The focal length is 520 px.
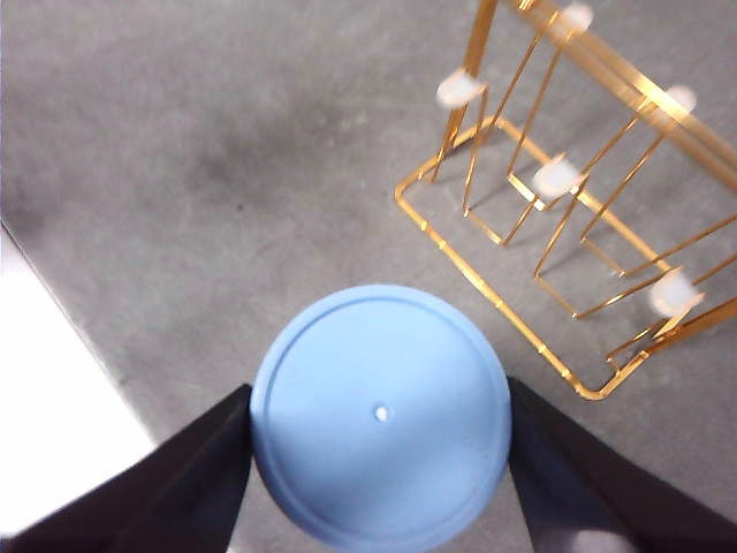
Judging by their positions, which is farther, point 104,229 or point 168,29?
point 168,29

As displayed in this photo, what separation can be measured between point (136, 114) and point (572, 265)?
0.394 metres

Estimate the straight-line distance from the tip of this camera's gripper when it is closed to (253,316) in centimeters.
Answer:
28.9

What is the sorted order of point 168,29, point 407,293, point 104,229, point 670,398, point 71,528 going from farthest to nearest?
point 168,29
point 104,229
point 670,398
point 407,293
point 71,528

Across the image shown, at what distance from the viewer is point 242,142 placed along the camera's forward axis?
1.484 ft

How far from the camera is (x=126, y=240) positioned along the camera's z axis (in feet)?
1.363

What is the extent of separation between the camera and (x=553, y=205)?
0.434m

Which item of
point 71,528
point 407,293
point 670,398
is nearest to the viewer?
point 71,528

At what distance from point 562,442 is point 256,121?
0.428 metres

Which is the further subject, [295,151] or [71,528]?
[295,151]

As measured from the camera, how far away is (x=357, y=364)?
4.66 inches

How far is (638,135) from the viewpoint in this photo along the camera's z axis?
0.468 meters

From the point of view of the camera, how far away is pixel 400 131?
0.462 metres

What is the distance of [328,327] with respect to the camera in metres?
0.121

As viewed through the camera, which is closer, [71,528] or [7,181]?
[71,528]

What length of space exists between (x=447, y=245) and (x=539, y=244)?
0.248 feet

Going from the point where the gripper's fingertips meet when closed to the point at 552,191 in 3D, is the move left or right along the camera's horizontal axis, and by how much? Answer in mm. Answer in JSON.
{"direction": "right", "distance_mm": 92}

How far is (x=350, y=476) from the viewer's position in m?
0.110

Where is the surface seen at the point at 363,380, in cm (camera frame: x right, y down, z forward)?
(-0.3, 2.4, 11.7)

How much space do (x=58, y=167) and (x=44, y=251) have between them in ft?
0.253

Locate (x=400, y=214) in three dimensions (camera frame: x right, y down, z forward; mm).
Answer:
(19, -50, 431)

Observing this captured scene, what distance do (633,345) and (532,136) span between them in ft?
0.650

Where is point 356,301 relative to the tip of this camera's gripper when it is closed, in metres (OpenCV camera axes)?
(-0.006, -0.023, 0.000)

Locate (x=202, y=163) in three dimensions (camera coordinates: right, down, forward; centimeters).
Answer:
(-14.9, -9.5, 44.3)

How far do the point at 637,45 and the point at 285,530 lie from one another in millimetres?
527

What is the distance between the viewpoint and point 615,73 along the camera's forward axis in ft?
0.907

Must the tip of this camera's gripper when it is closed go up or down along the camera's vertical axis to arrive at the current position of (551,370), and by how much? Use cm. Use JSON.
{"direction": "down", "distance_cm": 4.1}
